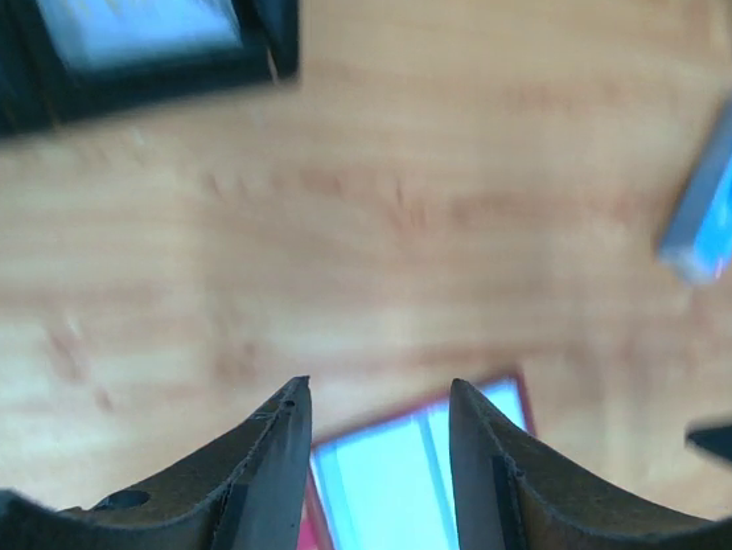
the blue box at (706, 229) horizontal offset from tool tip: 9.2 in to the right
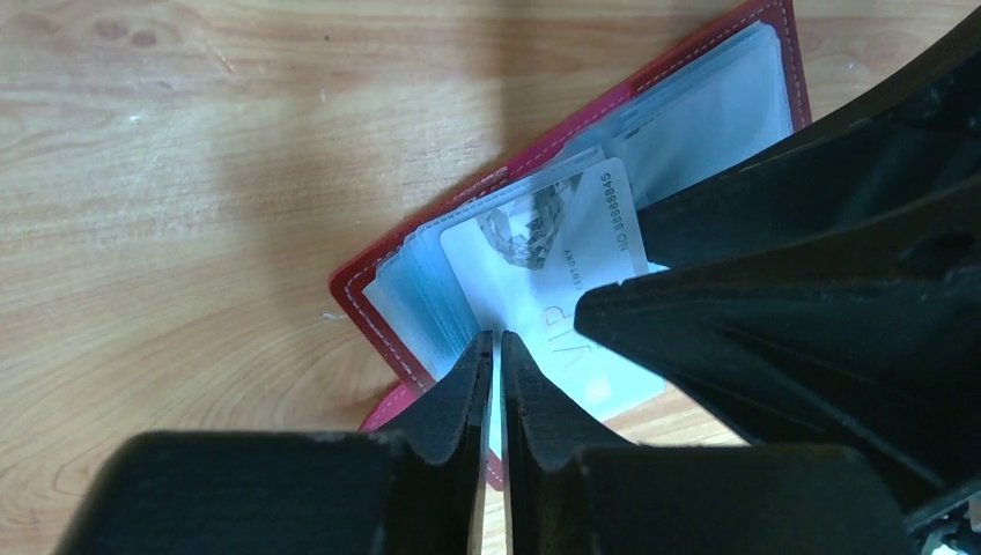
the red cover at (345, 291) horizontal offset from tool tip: 1.6 in to the left
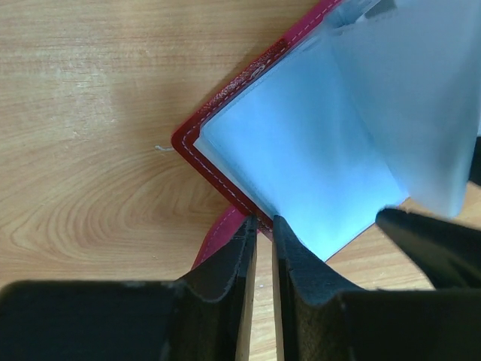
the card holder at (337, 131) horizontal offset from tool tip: 1.2 in to the right
